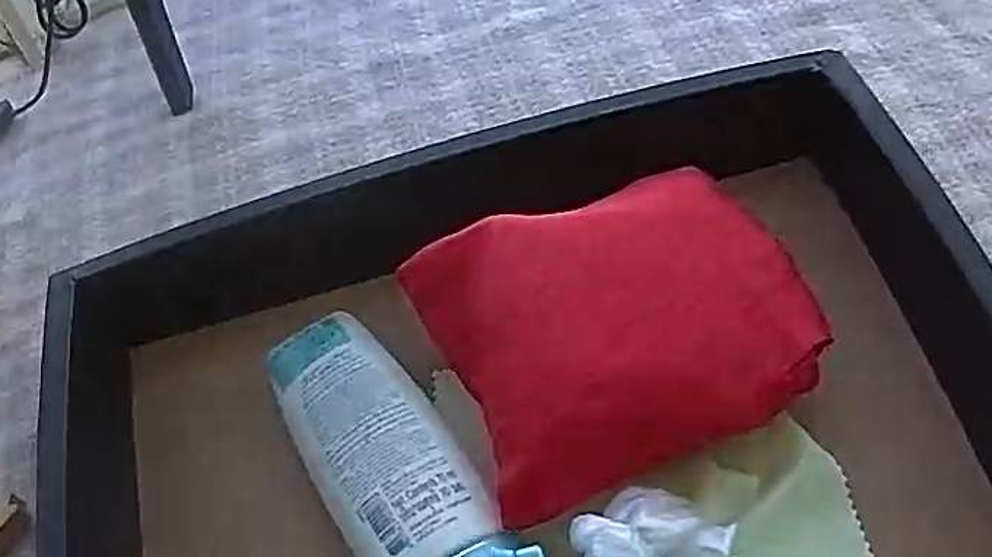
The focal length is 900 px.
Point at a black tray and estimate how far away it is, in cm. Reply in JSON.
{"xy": [327, 234], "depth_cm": 32.1}
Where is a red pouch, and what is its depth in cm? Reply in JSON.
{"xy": [644, 327], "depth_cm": 26.4}
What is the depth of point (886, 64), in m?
0.372
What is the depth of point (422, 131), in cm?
38.3
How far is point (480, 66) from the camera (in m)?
0.401
